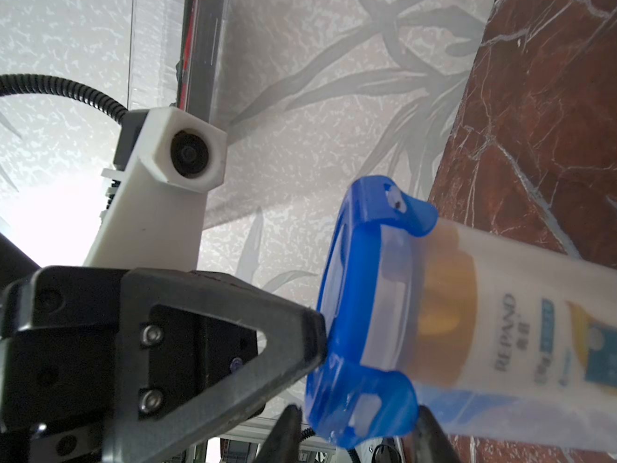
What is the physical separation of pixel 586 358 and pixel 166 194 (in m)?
0.178

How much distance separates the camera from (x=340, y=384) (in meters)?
0.087

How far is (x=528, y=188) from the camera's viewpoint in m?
0.224

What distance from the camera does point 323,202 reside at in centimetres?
52.3

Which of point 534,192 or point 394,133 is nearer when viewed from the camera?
point 534,192

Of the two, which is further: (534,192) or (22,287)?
(534,192)

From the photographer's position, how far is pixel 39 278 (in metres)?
0.116

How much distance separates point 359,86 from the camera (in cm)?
45.9

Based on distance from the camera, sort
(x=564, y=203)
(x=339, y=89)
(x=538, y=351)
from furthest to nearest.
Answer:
(x=339, y=89)
(x=564, y=203)
(x=538, y=351)

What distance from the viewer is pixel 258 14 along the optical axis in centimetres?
44.3

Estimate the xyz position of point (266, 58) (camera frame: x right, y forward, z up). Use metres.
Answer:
(-0.055, 0.460, 0.226)

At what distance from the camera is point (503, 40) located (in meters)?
0.309

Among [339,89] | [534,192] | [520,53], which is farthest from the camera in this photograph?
[339,89]

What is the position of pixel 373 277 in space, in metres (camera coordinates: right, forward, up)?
(0.019, 0.088, -0.012)

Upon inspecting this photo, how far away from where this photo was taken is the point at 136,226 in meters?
0.149

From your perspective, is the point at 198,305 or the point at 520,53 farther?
the point at 520,53

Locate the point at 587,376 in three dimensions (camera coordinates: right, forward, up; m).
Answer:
(0.093, 0.091, -0.045)

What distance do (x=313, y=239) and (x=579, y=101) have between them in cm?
40.8

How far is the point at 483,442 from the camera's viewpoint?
0.215 metres

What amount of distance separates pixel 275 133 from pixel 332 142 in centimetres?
8.7

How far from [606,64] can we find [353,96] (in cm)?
32.5

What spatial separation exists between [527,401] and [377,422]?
52 millimetres

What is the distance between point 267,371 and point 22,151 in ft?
2.024
